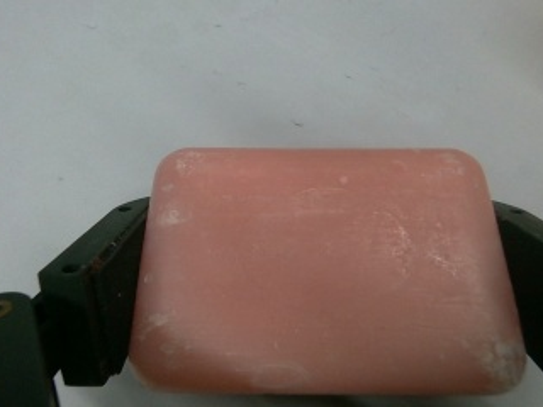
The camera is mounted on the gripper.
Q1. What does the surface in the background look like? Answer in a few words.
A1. A plain, light grey surface with small dark marks

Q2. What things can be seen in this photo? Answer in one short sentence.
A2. A pink rounded bar that looks like soap is between two black gripper fingers, with a pale surface behind.

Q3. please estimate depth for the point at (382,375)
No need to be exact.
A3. That's 64 millimeters.

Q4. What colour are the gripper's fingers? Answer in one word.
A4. Black

